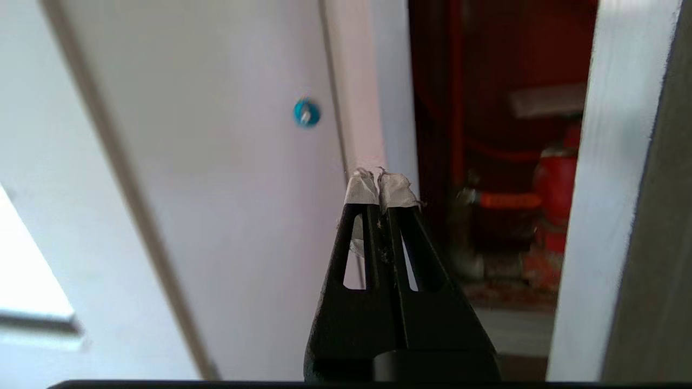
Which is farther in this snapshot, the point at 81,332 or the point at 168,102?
the point at 81,332

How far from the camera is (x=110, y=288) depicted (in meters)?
0.961

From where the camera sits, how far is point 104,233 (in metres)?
0.869

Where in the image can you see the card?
[546, 100]

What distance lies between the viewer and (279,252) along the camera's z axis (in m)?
0.771

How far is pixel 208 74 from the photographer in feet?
2.094

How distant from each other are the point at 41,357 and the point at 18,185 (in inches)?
30.57

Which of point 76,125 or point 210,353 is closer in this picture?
point 76,125

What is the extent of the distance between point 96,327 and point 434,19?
4.172 ft

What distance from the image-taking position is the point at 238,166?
706mm

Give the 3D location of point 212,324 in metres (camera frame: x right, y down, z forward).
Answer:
(-0.370, 0.350, 0.942)

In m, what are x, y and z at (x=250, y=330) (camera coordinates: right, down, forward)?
(-0.257, 0.353, 0.909)

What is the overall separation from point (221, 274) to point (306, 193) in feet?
1.120

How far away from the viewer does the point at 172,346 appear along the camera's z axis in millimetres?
990

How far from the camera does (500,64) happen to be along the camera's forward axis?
438 millimetres

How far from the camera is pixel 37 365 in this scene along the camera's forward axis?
1.291 meters

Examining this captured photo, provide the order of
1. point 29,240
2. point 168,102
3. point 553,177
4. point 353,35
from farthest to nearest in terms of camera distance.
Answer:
point 29,240 → point 168,102 → point 353,35 → point 553,177

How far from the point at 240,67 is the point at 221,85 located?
0.054m
